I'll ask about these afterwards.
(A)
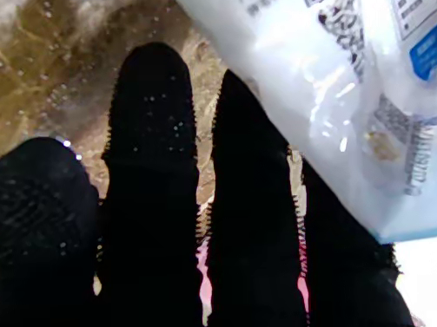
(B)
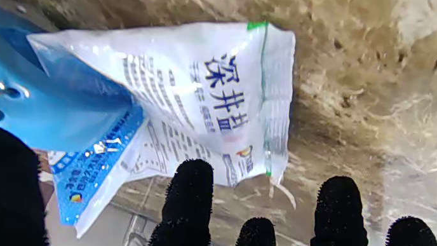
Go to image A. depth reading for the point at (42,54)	4.4 inches.
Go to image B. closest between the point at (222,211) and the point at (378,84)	The point at (378,84).
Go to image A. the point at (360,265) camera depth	3.8 inches.
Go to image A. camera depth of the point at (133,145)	3.8 inches.
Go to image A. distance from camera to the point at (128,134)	3.9 inches.
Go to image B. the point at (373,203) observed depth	9.1 inches.
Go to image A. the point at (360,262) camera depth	3.8 inches.
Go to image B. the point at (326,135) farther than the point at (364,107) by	1.0 inches.
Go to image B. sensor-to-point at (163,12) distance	5.4 inches.
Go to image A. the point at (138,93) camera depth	4.0 inches.
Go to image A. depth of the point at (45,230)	3.2 inches.
